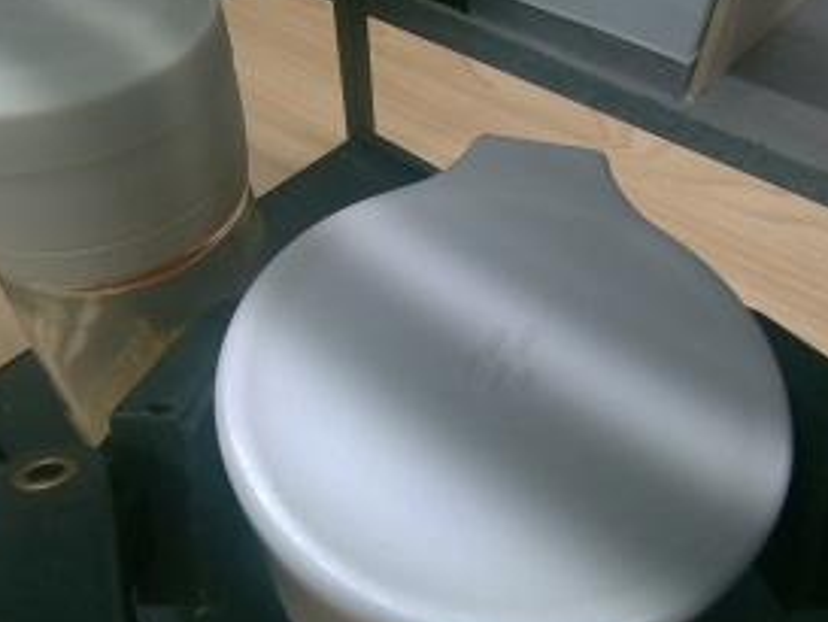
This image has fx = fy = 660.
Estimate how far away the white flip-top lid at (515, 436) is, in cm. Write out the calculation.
Actual size ≈ 6.2 cm
Edge pixels: (317, 229), (687, 617)
Size in the image = √((687 − 317)² + (617 − 229)²) = 536 px
Depth = focal length × actual size ÷ size in the image = 660 × 6.2 ÷ 536 = 7.6 cm
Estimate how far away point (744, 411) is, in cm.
7.3
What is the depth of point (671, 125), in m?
1.427
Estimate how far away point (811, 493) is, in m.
0.074
